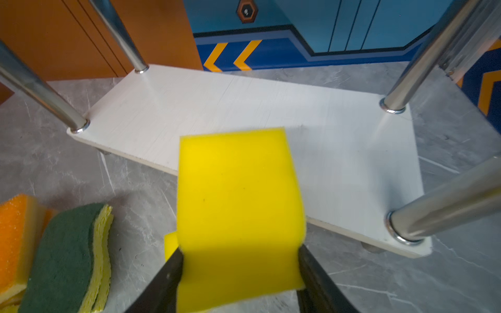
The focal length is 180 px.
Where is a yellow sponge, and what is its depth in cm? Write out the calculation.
Location: (242, 223)
Edges: (177, 220), (305, 220)
Size in pixels = 305 - 177 = 128 px
Physical size ≈ 6.6 cm
Distance from the camera = focal length × physical size / size in pixels = 180 × 6.6 / 128 = 9.3 cm
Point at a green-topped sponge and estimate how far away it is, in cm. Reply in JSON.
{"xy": [68, 283], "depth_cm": 18.3}
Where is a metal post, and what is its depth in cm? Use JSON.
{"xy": [53, 98], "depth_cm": 25.2}
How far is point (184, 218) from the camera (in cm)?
9.0
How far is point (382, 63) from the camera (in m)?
0.398
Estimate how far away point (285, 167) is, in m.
0.108
